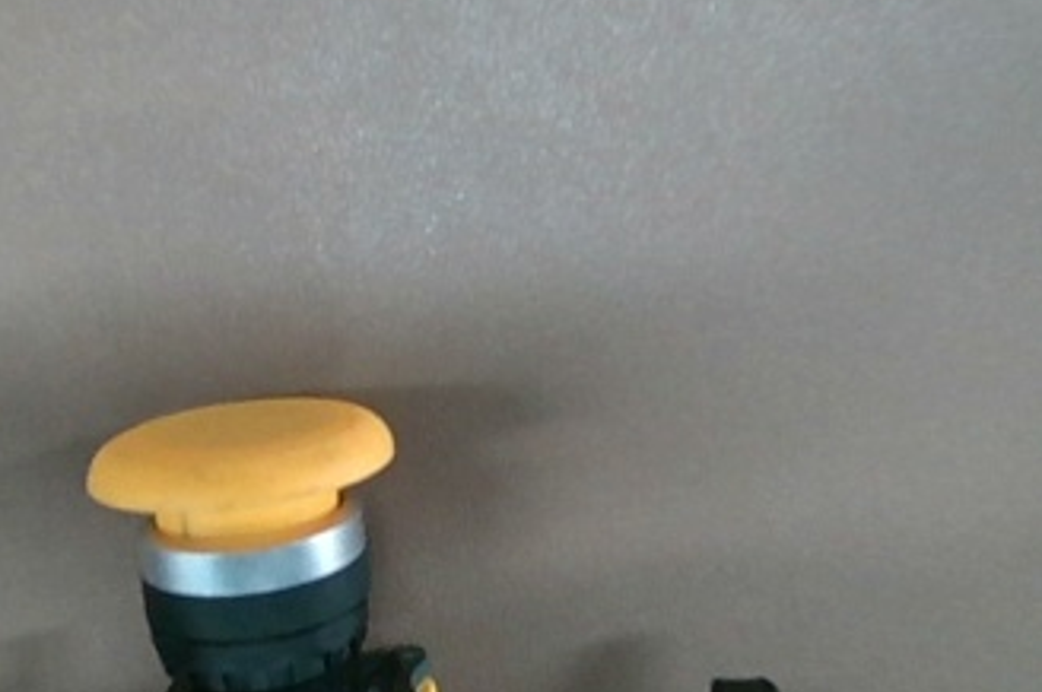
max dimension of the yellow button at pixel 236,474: 0.039 meters
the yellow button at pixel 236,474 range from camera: 0.160 meters
